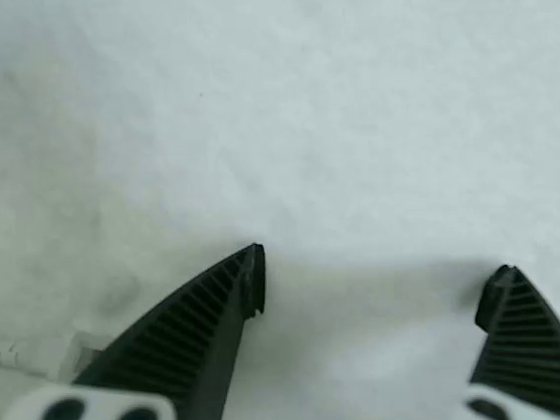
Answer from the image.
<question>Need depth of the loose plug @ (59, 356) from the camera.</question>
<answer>It's 12.1 cm away.</answer>
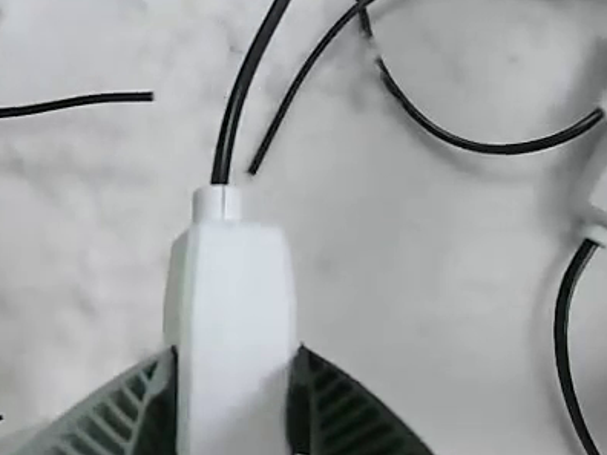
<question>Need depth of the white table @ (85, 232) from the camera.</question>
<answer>It's 28.9 cm away.</answer>
